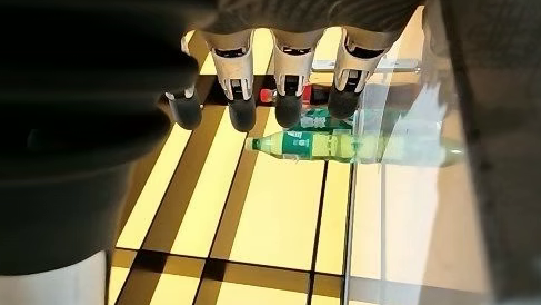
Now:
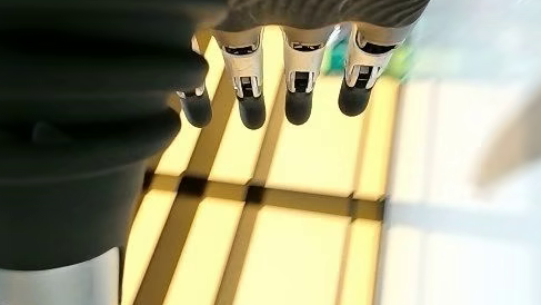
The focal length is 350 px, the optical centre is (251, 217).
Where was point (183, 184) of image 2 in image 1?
[143, 259]
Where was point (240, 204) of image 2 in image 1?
[201, 279]
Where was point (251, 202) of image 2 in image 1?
[210, 279]
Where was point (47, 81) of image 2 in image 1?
on the gripper
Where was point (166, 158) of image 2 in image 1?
[128, 233]
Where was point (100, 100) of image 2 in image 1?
on the gripper
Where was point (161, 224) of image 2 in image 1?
[119, 301]
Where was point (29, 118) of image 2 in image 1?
on the gripper
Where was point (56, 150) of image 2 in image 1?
on the gripper
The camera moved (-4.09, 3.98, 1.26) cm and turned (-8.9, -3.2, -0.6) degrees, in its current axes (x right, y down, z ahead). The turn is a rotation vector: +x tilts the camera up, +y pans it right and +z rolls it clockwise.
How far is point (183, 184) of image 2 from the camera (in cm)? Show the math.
Same point in image 1: (143, 259)
Lens distortion: small
With the camera's turn undone = (143, 259) rotated by (8.9, 3.2, 0.6) degrees = (165, 203)
Parallax in y = 203 - 184 = 19 px
Pixels from centre = 203 - 217 = -14 px
Depth = (focal length · move down - pixels from centre · move ahead) / parallax = (350 · 3.98 - (-14) · 1.26) / 19 = (1393 - (-17.64)) / 19 = 1410.64 / 19 = 74.2 cm
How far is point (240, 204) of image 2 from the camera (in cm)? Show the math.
Same point in image 1: (201, 279)
Lens distortion: small
With the camera's turn undone = (201, 279) rotated by (8.9, 3.2, 0.6) degrees = (221, 223)
Parallax in x = 221 - 240 = -19 px
Pixels from centre = 221 - 251 = -30 px
Depth = (focal length · move right - pixels from centre · move ahead) / parallax = (350 · (-4.09) - (-30) · 1.26) / (-19) = (-1431.5 - (-37.8)) / (-19) = -1393.7 / (-19) = 73.4 cm
